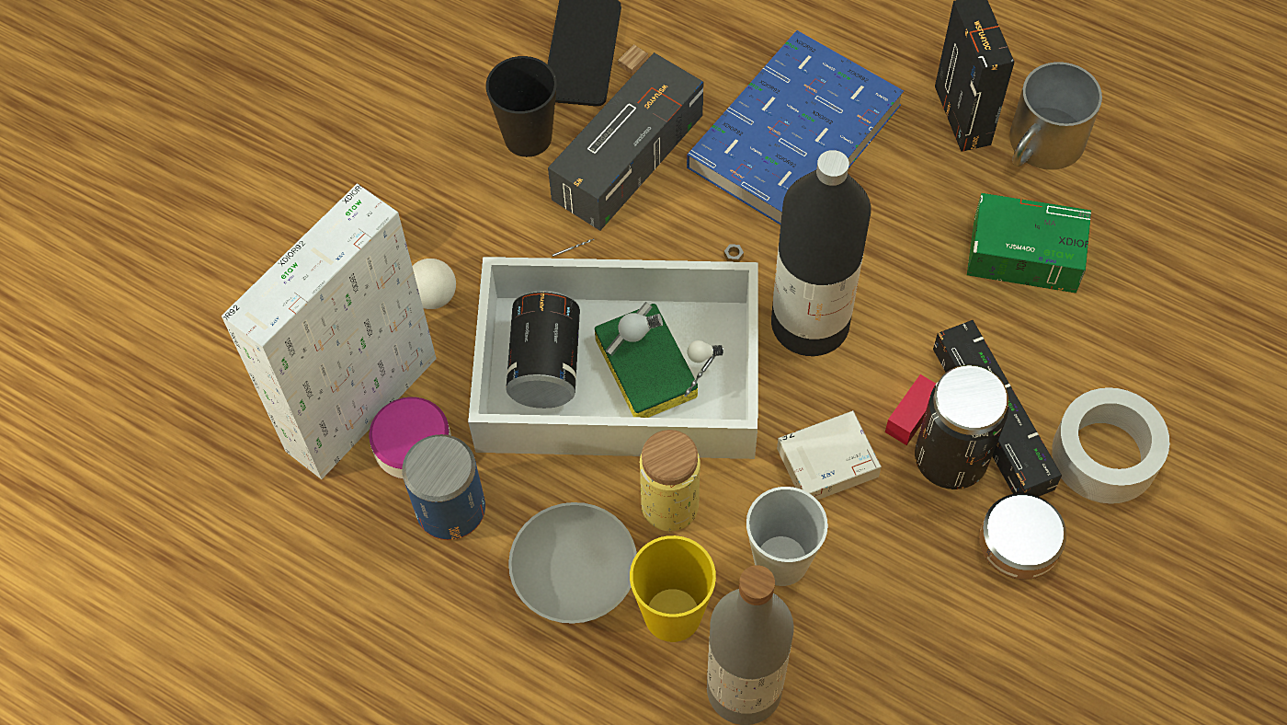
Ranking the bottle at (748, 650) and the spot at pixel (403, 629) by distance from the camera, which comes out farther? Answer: The spot at pixel (403, 629).
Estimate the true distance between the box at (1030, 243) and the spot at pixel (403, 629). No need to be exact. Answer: 3 ft.
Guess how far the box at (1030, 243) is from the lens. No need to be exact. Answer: 6 ft.
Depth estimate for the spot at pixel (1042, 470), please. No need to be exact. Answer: 6 ft.
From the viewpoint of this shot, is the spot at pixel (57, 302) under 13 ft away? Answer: Yes.
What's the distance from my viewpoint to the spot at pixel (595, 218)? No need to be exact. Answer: 6 ft.
